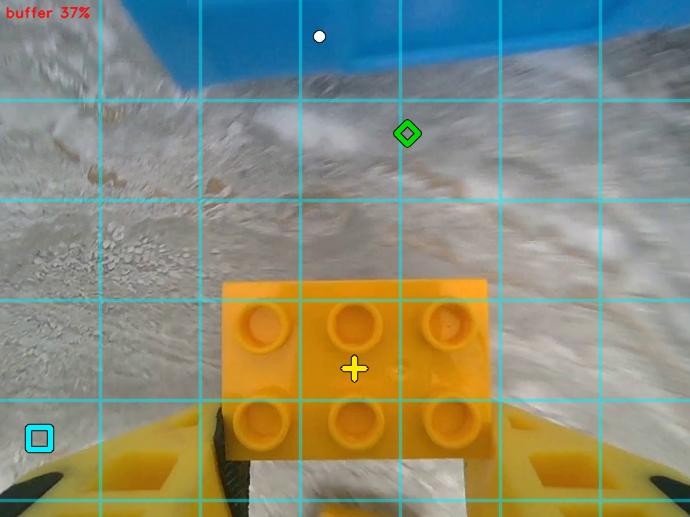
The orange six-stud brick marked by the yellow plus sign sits 77 mm from the camera.
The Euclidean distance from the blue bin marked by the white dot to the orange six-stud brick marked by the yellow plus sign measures 73 mm.
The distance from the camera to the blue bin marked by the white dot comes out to 100 mm.
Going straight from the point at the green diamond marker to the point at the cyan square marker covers 140 mm.
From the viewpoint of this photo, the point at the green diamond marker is 138 mm away.
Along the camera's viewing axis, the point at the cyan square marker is 126 mm out.
